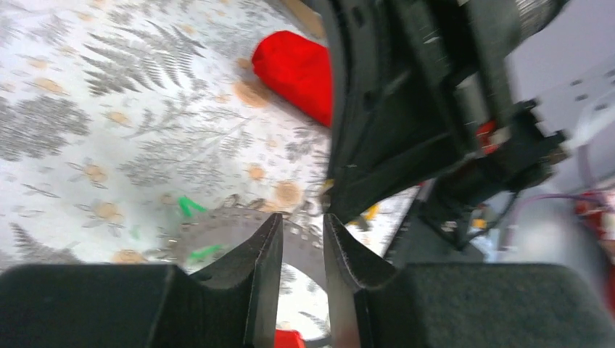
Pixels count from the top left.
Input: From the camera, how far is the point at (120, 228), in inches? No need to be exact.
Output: approx. 9 inches
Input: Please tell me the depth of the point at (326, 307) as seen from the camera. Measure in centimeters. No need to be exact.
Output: approx. 27 centimeters
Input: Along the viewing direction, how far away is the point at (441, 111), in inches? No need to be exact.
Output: approx. 5 inches
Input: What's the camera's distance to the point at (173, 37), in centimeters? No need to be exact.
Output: approx. 37 centimeters
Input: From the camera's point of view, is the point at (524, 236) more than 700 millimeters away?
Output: no
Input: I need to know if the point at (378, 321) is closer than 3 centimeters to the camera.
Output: no
